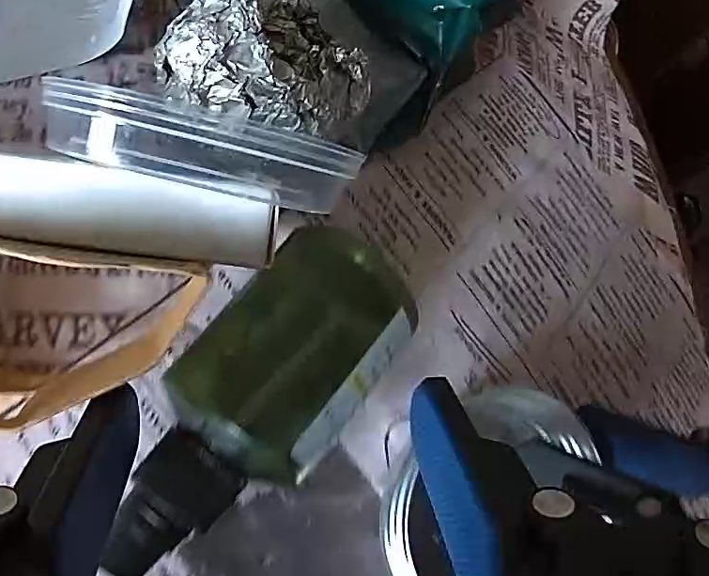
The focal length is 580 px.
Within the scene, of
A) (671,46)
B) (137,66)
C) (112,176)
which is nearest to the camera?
(112,176)

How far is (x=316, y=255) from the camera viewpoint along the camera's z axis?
0.119m

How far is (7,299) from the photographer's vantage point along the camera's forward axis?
130mm

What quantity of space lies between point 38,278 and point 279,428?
0.261 feet

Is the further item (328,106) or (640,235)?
(640,235)

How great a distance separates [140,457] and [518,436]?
106 millimetres

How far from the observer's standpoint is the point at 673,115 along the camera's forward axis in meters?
1.369

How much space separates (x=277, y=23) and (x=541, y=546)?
12.2 centimetres

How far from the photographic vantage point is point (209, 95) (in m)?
0.116

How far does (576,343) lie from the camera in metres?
0.192

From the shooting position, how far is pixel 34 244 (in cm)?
10.2

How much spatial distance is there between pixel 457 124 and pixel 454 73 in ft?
0.061

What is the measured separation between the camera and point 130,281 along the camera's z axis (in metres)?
0.143

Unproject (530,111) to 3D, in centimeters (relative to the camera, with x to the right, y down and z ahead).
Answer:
(7.3, -7.0, 22.1)

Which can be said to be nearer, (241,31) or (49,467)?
(49,467)

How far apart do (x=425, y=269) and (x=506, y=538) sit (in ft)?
0.352

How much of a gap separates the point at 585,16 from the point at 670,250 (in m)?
0.119

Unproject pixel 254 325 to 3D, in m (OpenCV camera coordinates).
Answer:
(-0.019, 0.007, 0.110)

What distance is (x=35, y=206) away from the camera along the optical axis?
9.9 cm

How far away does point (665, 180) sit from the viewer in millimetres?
247

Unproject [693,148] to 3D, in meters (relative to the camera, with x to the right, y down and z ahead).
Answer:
(0.929, -0.347, 1.338)

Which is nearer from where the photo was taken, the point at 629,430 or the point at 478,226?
the point at 629,430

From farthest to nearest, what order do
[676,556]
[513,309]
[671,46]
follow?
[671,46] > [513,309] > [676,556]
